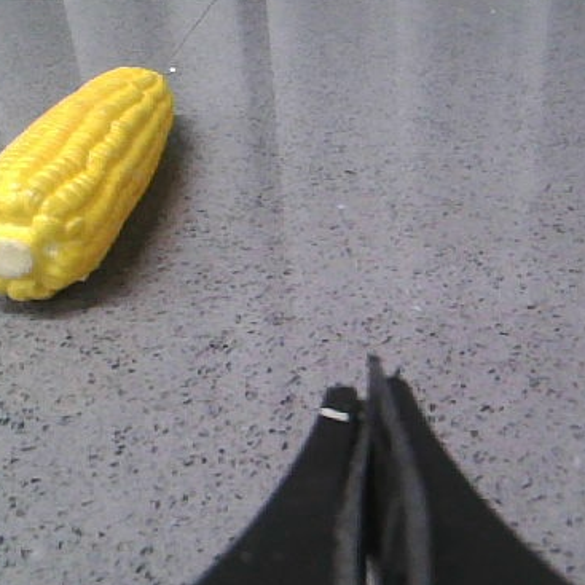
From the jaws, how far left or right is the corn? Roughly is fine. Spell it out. left by ten centimetres
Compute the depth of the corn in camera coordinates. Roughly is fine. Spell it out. twenty-six centimetres
